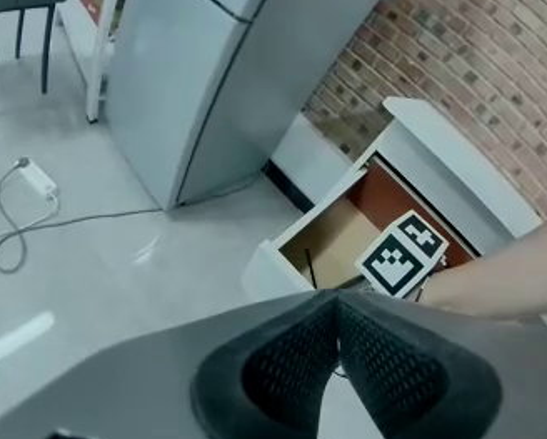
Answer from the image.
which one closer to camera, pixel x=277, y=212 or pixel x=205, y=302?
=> pixel x=205, y=302
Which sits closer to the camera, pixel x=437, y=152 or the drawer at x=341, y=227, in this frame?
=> pixel x=437, y=152
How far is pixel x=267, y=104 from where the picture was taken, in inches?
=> 31.0 in
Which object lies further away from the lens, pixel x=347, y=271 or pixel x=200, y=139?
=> pixel x=200, y=139
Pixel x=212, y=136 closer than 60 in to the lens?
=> yep
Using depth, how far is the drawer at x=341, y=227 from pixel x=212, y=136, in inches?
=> 18.1 in
